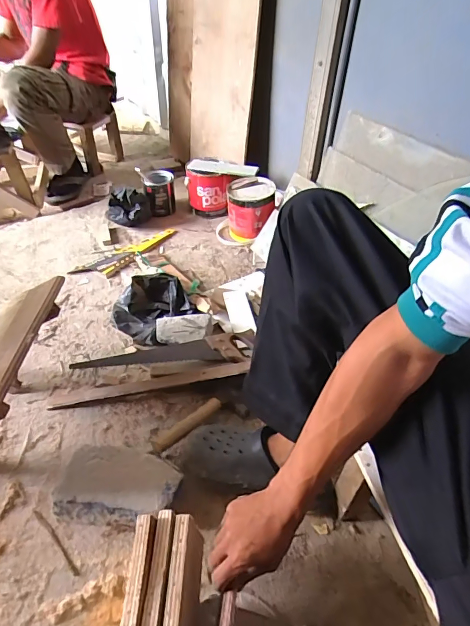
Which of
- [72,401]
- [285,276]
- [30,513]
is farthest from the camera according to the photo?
[72,401]

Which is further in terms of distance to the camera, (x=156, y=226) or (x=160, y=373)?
(x=156, y=226)

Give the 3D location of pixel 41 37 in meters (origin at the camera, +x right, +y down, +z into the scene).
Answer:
(-0.651, -0.927, 1.353)

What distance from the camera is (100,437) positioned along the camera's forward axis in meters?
0.818

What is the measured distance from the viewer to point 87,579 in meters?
0.636

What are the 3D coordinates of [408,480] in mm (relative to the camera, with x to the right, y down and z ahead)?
(188, 181, 436)

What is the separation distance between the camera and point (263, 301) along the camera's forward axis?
63.3 centimetres

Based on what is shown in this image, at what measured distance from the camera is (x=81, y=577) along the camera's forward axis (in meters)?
0.641

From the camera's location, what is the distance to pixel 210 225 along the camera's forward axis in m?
1.391

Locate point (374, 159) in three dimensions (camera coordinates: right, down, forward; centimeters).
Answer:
(35.2, -38.7, 101.3)

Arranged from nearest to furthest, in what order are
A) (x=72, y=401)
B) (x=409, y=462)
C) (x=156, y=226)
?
(x=409, y=462)
(x=72, y=401)
(x=156, y=226)

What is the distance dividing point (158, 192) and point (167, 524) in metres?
1.077

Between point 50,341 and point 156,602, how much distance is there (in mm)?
688

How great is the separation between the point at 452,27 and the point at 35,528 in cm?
116.7

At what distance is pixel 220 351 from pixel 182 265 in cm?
40.4

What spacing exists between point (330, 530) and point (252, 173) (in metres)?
1.068

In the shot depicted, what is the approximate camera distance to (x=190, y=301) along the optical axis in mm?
1045

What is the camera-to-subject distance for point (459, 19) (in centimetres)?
73.2

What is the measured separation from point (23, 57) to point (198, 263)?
1131 millimetres

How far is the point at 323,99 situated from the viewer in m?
1.137

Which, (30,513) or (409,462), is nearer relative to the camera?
(409,462)

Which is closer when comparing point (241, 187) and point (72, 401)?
point (72, 401)

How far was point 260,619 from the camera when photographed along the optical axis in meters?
0.610
